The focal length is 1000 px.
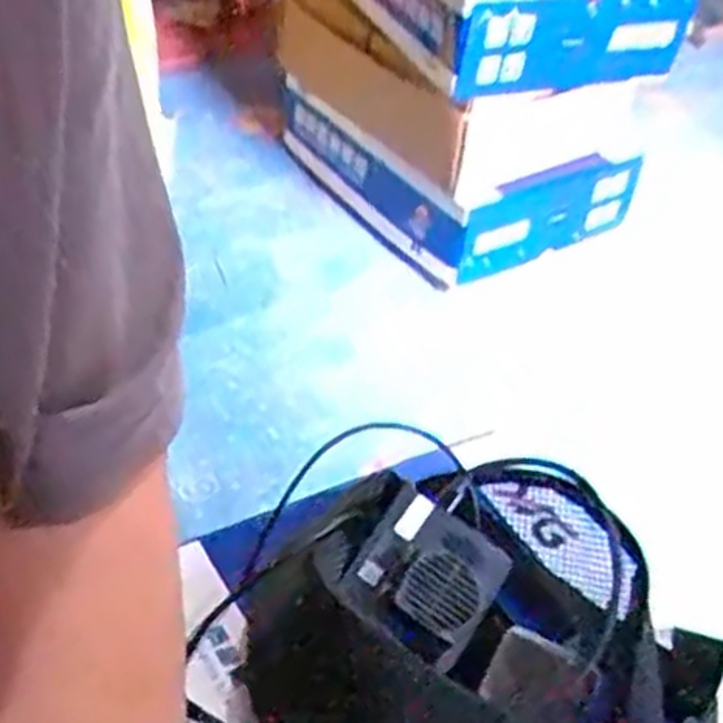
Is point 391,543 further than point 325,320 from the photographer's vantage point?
No

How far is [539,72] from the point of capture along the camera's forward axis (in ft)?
3.658

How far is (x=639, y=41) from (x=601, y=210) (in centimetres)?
20.5

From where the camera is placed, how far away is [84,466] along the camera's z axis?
28.7cm

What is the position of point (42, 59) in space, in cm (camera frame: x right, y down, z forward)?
(-6.9, -6.6, 21.4)

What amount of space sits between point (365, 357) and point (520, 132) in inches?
13.31

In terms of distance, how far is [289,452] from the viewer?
1.015 m

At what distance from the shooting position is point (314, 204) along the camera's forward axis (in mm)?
1341

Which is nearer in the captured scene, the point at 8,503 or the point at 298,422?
the point at 8,503

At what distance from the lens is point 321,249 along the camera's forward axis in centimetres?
128.8

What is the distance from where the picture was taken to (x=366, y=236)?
50.64 inches

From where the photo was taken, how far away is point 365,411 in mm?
1073

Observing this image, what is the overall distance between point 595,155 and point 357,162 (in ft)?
0.980

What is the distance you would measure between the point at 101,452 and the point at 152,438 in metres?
0.023

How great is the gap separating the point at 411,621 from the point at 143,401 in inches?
10.08

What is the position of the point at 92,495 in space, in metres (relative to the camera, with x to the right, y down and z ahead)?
(-0.078, 0.039, 0.287)

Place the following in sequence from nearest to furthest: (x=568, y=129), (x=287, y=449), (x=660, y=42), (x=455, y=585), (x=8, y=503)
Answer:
(x=8, y=503)
(x=455, y=585)
(x=287, y=449)
(x=660, y=42)
(x=568, y=129)

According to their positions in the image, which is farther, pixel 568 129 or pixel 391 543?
pixel 568 129

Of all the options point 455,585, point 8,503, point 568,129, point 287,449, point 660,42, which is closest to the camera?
point 8,503

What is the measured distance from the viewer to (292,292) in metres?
1.221

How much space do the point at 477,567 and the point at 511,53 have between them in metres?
0.682

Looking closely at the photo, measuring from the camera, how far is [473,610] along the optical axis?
52.2 centimetres

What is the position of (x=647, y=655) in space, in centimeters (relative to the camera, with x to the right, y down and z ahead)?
(14.8, 15.2, 52.8)
